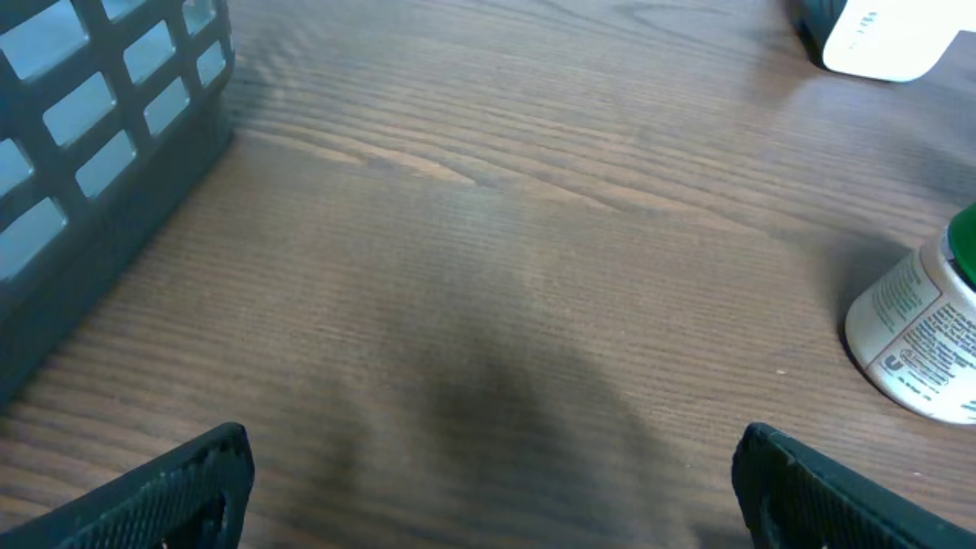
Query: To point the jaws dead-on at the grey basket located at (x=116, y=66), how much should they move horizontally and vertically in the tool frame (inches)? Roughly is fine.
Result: 5 inches to the left, 2 inches up.
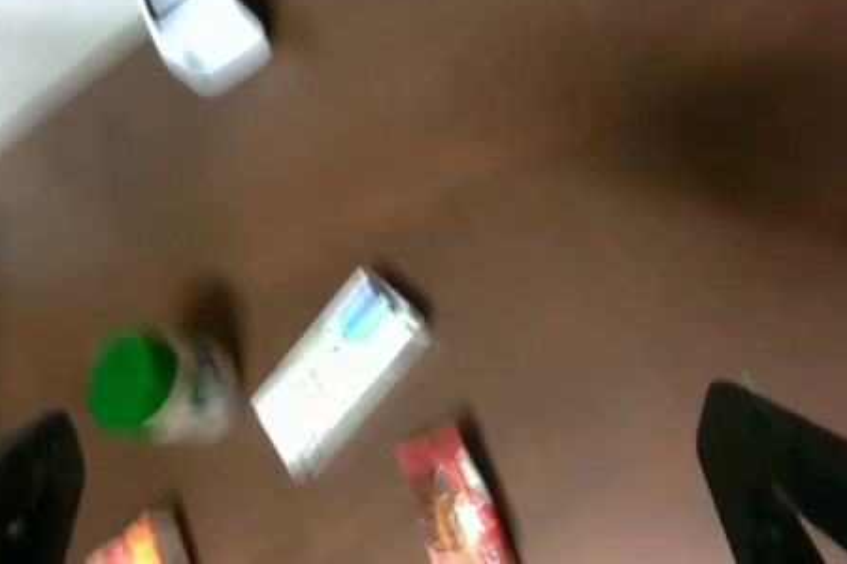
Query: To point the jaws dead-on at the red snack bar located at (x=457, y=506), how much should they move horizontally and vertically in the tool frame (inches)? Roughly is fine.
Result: 2 inches to the right, 8 inches down.
